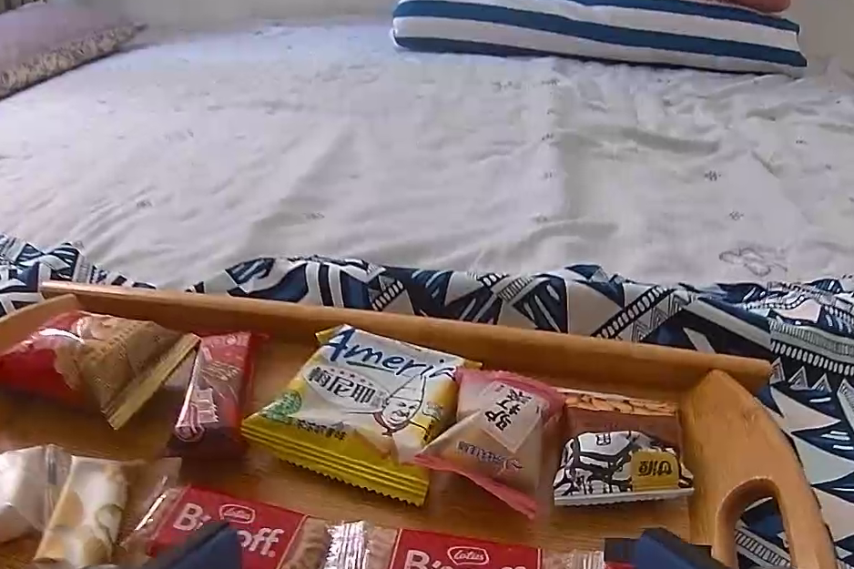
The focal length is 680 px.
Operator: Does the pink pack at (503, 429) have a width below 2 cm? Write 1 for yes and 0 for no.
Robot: 0
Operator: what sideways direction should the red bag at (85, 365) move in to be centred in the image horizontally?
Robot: right
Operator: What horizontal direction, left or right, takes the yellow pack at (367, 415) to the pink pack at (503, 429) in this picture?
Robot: right
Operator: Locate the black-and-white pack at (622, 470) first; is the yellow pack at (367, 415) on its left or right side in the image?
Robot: left
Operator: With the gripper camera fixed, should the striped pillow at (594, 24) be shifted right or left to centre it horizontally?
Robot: left
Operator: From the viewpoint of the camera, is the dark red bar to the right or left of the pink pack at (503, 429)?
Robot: left
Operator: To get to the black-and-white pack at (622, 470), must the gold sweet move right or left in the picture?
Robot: right
